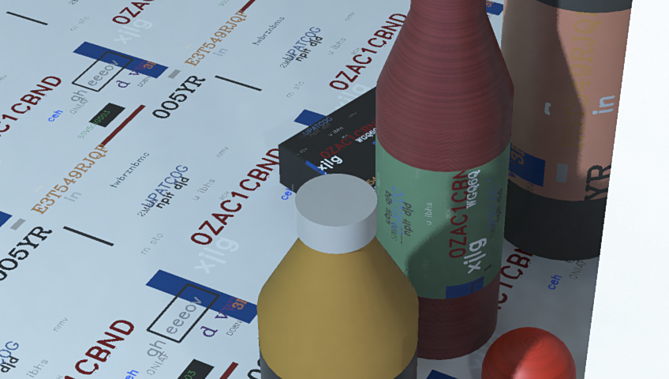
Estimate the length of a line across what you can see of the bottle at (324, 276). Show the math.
Actual size ≈ 5.2 cm
Edges: (270, 276), (406, 276)
Apparent size = 406 - 270 = 136 px
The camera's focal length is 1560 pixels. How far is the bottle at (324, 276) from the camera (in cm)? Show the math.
Distance = focal length * actual size / apparent size = 1560 * 5.2 / 136 = 59.6 cm
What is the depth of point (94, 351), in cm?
75.3
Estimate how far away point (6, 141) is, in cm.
88.2
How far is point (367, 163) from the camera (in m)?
0.818
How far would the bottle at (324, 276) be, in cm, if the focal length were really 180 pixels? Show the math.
Distance = focal length * actual size / apparent size = 180 * 5.2 / 136 = 6.9 cm
